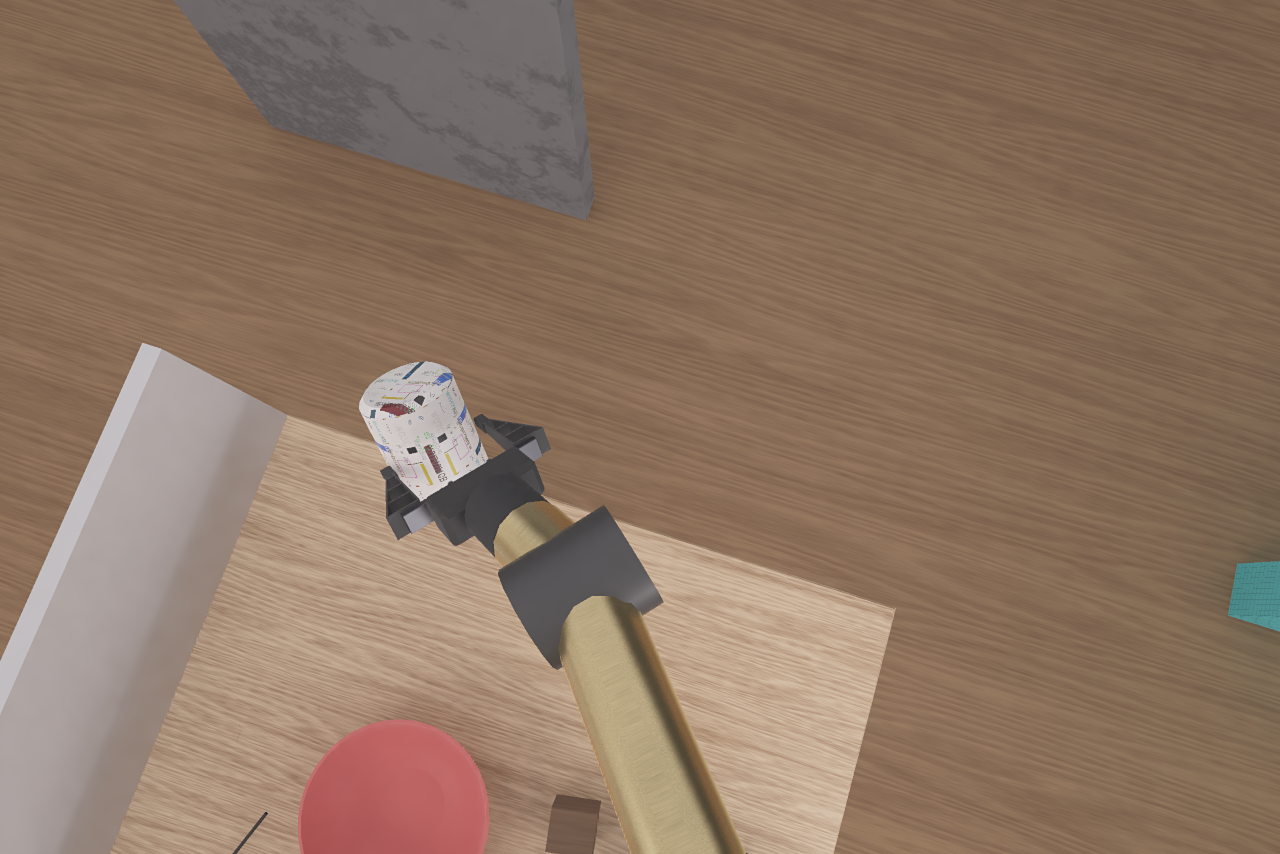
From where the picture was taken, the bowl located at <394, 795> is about 90.3 cm away.
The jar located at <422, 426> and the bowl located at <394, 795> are 44.4 cm apart.
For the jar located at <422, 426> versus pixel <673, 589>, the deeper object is pixel <673, 589>.
